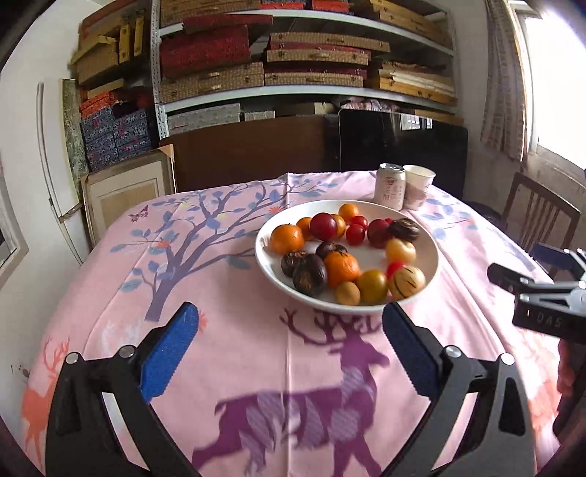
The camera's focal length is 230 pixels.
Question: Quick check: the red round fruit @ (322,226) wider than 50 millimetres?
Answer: no

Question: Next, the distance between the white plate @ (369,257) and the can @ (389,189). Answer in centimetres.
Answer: approx. 17.8 centimetres

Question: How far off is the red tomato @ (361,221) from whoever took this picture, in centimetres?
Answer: approx. 34.3 centimetres

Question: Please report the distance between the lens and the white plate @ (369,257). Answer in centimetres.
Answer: approx. 30.7 centimetres

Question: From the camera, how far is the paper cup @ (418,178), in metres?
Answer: approx. 0.387 metres

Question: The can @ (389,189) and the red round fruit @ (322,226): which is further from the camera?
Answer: the can

